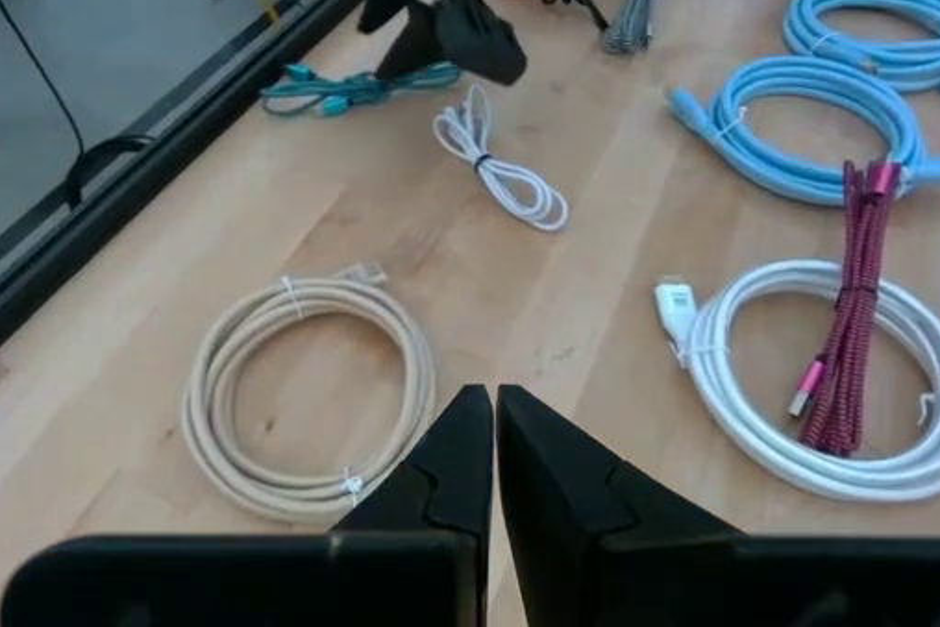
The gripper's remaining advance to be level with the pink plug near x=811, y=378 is 162 mm.
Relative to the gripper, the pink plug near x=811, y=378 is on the right.
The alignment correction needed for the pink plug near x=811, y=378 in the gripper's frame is 173 mm right and 78 mm down.
